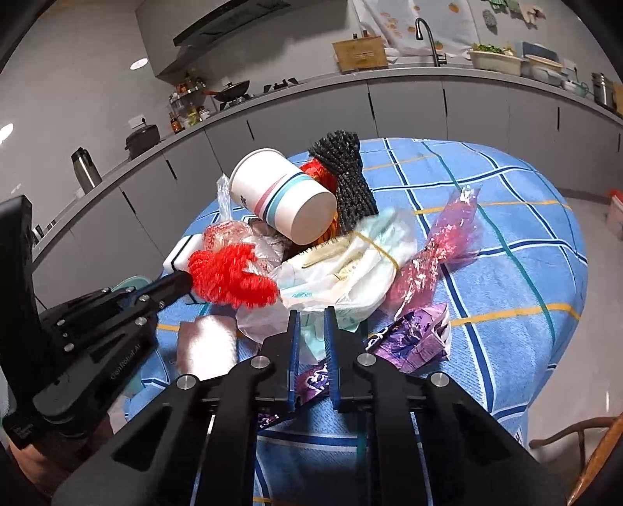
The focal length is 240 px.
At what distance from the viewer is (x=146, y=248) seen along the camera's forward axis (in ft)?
4.087

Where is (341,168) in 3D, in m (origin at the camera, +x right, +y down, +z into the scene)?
(0.029, -0.074, 0.195)

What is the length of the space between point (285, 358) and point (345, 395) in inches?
1.07

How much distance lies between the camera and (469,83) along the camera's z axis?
2.709 feet

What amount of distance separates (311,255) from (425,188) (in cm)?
23.3

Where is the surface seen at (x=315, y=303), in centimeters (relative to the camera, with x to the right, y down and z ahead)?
(0.4, 2.7, 13.4)

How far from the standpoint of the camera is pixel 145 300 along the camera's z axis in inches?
4.83

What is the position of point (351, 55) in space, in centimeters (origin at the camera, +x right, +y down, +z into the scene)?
(30.8, -144.0, 126.6)

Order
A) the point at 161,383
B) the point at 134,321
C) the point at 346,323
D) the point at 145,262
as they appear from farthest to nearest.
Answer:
the point at 145,262 > the point at 161,383 > the point at 346,323 > the point at 134,321

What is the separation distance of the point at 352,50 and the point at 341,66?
0.549 feet

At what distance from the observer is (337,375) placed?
0.073 metres

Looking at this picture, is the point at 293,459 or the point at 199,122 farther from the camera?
the point at 199,122

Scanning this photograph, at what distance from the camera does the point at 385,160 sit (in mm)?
404

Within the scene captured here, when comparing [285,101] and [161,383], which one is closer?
[161,383]

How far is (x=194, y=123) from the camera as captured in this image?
5.378 feet

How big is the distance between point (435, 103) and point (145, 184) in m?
1.769

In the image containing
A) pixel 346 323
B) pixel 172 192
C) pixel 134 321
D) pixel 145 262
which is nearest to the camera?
pixel 134 321

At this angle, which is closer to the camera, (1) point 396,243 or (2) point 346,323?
(2) point 346,323

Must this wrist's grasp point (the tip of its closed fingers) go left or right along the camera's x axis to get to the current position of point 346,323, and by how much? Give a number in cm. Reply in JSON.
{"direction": "right", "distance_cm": 2.2}

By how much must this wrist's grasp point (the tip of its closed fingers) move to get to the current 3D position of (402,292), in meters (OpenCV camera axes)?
(0.064, -0.011, 0.029)

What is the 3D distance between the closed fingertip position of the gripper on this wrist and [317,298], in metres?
0.014

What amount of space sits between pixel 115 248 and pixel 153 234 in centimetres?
29.0

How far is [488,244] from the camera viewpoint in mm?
194

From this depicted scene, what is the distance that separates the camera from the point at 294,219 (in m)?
0.182

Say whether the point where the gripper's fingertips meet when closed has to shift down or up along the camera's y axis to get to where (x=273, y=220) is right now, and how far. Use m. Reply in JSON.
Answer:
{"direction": "up", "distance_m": 0.065}

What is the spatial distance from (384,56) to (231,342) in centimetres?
191.0

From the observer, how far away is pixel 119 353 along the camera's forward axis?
0.077 metres
